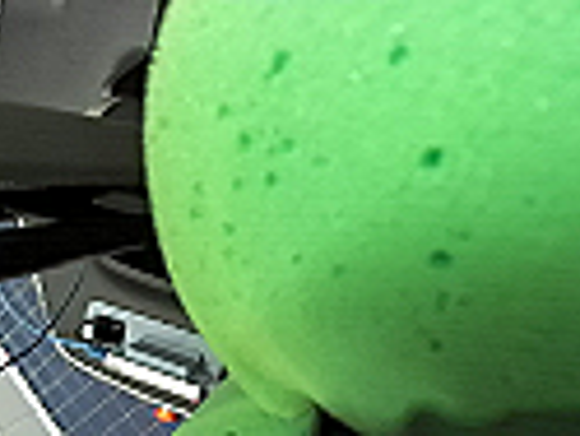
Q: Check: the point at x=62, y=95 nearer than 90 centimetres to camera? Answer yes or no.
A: Yes.
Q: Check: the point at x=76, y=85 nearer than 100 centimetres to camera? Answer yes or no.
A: Yes.
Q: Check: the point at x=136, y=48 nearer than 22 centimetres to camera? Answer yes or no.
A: No.
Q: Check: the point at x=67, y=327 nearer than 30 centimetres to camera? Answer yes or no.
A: No.
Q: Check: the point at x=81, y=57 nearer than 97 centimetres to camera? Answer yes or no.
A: Yes.
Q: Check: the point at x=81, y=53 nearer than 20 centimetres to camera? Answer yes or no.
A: No.
